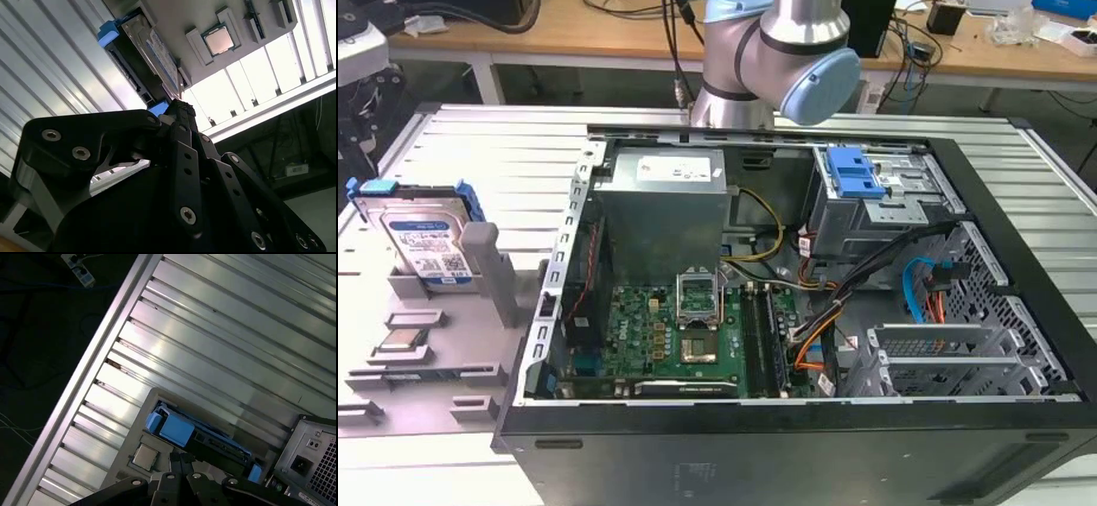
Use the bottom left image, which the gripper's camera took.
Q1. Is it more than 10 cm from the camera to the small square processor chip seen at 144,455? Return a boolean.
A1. True

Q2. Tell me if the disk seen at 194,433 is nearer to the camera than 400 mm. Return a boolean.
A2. True

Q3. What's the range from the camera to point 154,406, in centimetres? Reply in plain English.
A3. Seen from the camera, point 154,406 lies at a depth of 31.2 cm.

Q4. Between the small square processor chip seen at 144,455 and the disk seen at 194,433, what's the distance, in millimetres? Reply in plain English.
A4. The straight-line distance between the small square processor chip seen at 144,455 and the disk seen at 194,433 is 163 mm.

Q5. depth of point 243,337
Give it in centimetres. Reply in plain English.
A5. The estimated depth of point 243,337 from the camera is 35.6 cm.

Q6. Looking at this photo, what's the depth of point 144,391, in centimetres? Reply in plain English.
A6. In this image, the depth of point 144,391 is roughly 35.1 cm.

